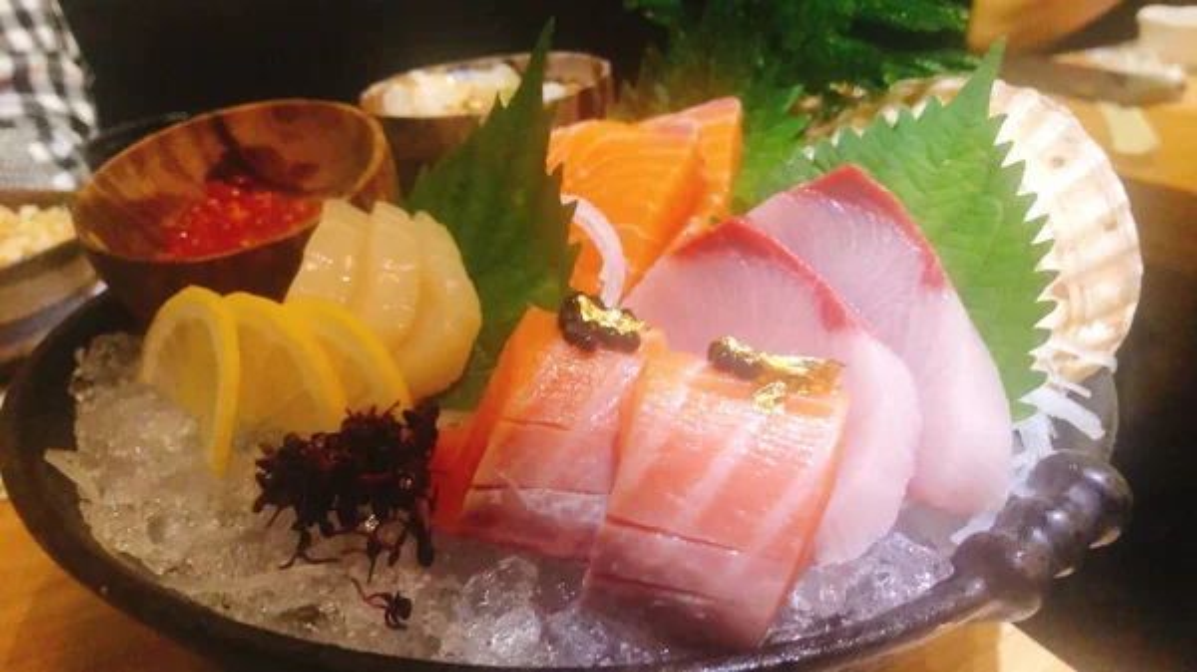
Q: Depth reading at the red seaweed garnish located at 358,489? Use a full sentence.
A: The distance between the lens and the red seaweed garnish located at 358,489 is 25.8 cm.
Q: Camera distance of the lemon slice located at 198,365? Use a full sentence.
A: The distance from the camera to the lemon slice located at 198,365 is 28.9 cm.
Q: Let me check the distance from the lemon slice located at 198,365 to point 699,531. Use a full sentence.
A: The distance separating the lemon slice located at 198,365 and point 699,531 is roughly 11.2 cm.
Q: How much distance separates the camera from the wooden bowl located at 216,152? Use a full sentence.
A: The distance from the camera to the wooden bowl located at 216,152 comes out to 38.2 cm.
